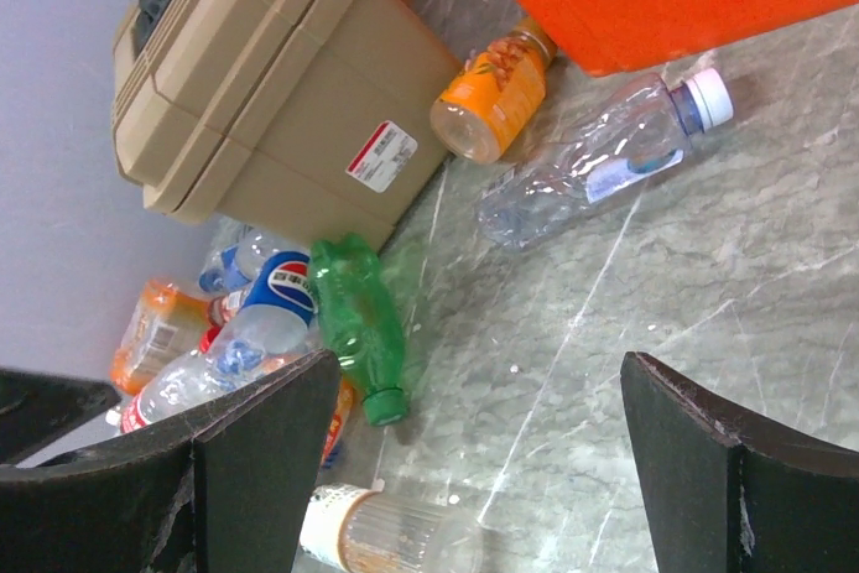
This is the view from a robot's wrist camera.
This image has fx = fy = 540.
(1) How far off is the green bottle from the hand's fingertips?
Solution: Around 27.2 cm, I'd say.
